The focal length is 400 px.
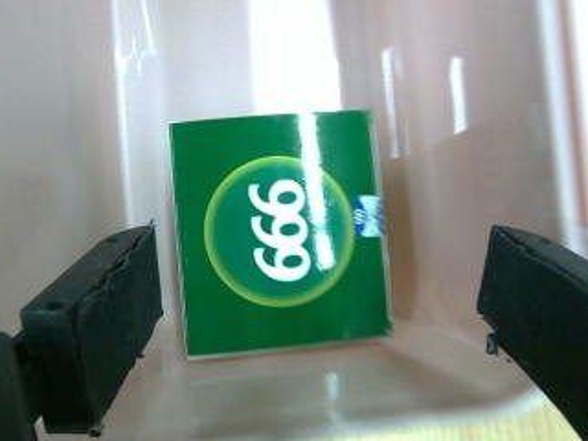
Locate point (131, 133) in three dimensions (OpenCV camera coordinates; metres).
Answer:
(-0.092, -0.050, 0.224)

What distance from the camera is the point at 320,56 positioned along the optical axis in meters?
0.237

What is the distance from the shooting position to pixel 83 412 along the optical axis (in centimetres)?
6.6

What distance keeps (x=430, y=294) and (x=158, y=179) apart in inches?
6.72

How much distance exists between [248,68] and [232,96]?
19mm

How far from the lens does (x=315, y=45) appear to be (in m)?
0.237

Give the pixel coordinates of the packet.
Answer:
(282, 236)

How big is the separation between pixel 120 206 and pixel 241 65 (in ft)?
0.351

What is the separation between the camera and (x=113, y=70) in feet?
0.729

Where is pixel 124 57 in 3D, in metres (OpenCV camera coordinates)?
(-0.097, -0.093, 0.224)

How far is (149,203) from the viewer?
222 mm

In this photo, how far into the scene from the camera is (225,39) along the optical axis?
0.231 meters

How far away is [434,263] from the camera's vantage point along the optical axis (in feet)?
0.768

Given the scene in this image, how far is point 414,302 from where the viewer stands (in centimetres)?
23.9

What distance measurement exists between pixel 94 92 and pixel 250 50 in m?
0.090
